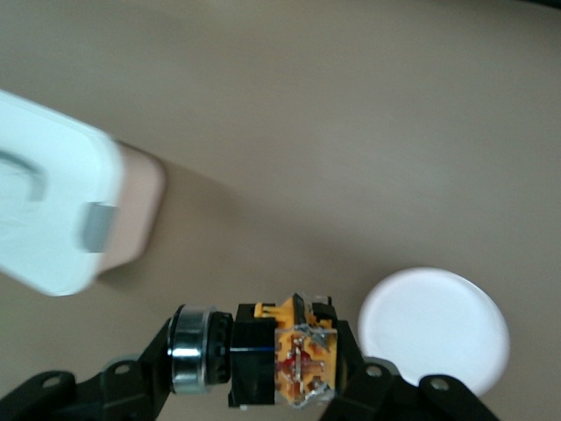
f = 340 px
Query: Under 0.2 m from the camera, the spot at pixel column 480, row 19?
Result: No
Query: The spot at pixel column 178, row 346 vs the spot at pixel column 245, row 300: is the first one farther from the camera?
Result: No
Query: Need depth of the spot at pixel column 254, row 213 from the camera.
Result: 0.544 m
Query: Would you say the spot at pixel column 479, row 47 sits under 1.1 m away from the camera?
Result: Yes
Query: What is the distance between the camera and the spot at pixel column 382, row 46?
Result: 0.488 m
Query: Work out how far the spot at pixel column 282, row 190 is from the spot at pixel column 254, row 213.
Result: 0.059 m
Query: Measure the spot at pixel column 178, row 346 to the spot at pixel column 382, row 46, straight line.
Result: 0.496 m
